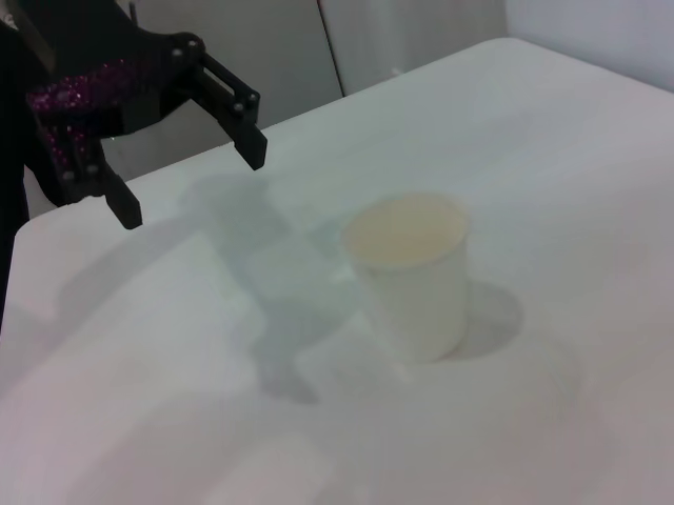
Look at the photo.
<question>Please estimate how far the spot at pixel (202, 282) lies from the spot at pixel (486, 336). Give it in mm. Tell me briefly.</question>
<answer>About 227 millimeters, straight-line.</answer>
<question>Distance of the spot at pixel (605, 405) from the lens? Give it in mm. Tell me briefly.</question>
<answer>I'd say 323 millimeters.</answer>
<question>Tell me the distance between the spot at pixel (303, 27) and the spot at pixel (577, 394). Give it in mm. Tell me briefly.</question>
<answer>About 948 millimeters, straight-line.</answer>
<question>Let me check the distance from the spot at pixel (605, 405) to the spot at pixel (538, 428). Give it in mm. Tell me briefly.</question>
<answer>Around 36 millimeters, point to point.</answer>
<question>Is the separation between the spot at pixel (202, 282) and the camera under 220 millimeters? (yes/no)</question>
<answer>no</answer>
<question>how far past the spot at pixel (538, 428) is the spot at pixel (54, 346), depth-wise
Give it in mm. Tell me briefly.</question>
<answer>Roughly 153 millimeters.</answer>
